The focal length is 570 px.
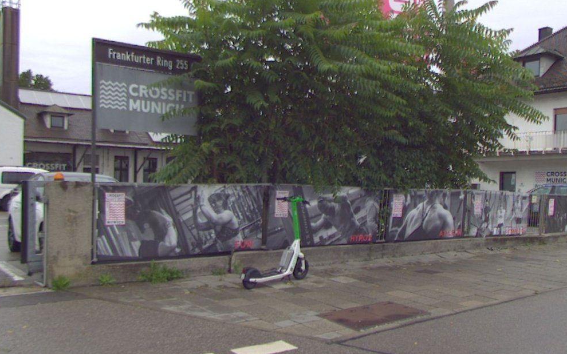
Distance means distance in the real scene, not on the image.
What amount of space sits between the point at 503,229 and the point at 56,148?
38.4 metres

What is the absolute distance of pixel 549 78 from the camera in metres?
30.2

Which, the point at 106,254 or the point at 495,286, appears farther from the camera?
the point at 495,286

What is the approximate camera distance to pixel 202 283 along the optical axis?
735 cm

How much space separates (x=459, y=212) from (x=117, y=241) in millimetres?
7236

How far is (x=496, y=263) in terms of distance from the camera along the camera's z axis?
999cm

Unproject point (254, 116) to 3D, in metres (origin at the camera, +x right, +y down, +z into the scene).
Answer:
(-0.42, -0.84, 8.33)

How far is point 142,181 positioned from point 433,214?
596 centimetres

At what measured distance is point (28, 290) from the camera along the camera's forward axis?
6467 millimetres

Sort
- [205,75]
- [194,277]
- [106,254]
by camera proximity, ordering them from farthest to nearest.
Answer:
[205,75] > [194,277] > [106,254]

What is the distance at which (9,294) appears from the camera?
6289mm

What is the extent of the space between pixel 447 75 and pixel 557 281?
4.20m

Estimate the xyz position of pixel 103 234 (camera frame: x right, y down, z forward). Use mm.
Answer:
(-2285, 701, 7216)

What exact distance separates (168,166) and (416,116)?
443cm

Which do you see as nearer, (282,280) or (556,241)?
(282,280)

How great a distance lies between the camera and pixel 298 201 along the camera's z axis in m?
7.96

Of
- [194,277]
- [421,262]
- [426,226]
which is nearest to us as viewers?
[194,277]

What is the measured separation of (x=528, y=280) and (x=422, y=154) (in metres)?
3.15

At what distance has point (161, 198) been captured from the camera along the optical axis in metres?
7.67

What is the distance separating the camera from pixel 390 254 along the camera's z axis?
33.6 ft

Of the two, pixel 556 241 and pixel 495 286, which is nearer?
pixel 495 286

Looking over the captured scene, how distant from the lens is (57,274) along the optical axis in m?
6.75

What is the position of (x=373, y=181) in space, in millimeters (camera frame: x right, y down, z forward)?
(1567, 83, 9966)
